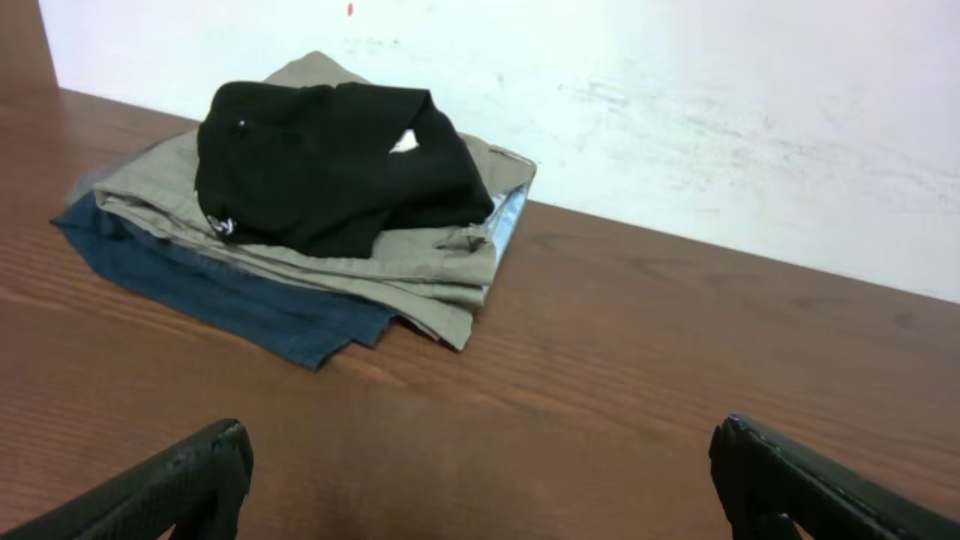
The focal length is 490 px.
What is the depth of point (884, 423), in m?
0.395
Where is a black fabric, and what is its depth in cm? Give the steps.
Position in the image: (308, 186)
Edge pixels: (198, 170), (476, 170)
Apparent size = 476 - 198 = 278 px
Actual size ≈ 20.1 cm
Distance = focal length * actual size / apparent size = 490 * 20.1 / 278 = 35.4 cm
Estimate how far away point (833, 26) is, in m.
0.478
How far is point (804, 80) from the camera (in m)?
0.505
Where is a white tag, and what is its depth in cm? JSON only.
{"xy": [405, 144], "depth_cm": 41.4}
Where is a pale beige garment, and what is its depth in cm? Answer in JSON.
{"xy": [425, 275], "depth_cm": 33.6}
